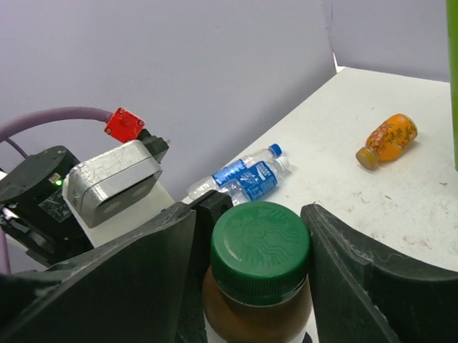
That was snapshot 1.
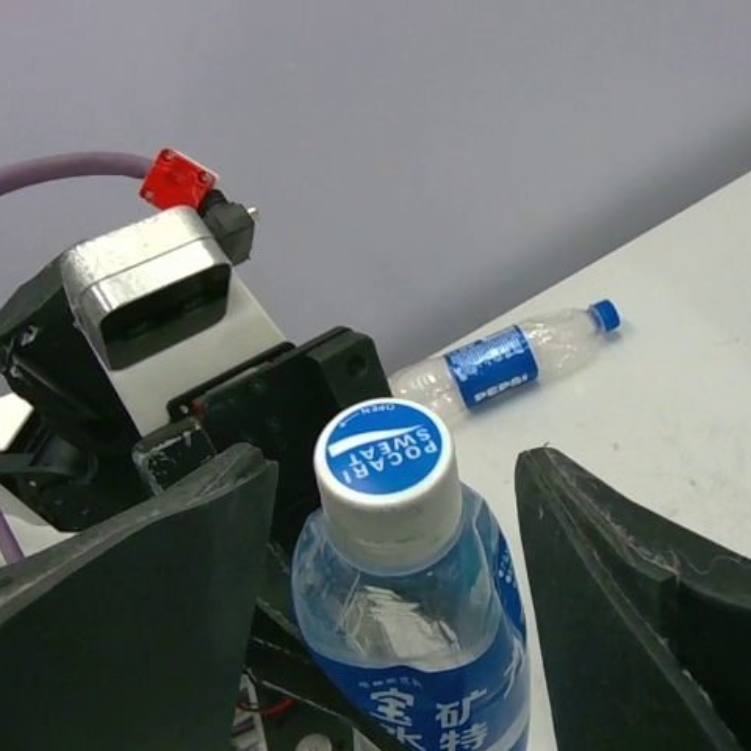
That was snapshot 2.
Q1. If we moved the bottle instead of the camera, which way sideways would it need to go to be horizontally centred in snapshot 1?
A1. left

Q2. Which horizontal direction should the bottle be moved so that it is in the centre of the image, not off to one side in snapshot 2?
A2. left

